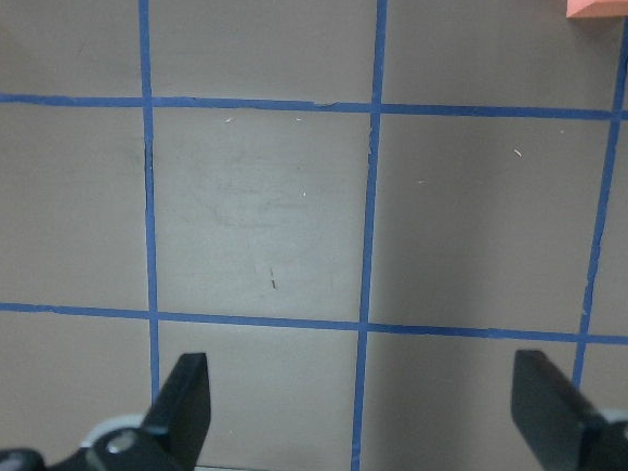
the point at (x=55, y=30) depth (inches): 20.8
the point at (x=615, y=211) observed depth (inches): 20.4
less depth (the point at (x=56, y=349) vs the point at (x=617, y=39)): point at (x=617, y=39)
Distance (the point at (x=615, y=211), the point at (x=54, y=153)) (inches): 23.6
measured depth of the point at (x=222, y=113) (inches): 20.9
the point at (x=54, y=153) camera depth (inches): 21.9
Euclidean distance the point at (x=55, y=30) to the point at (x=222, y=113) (inches): 7.6
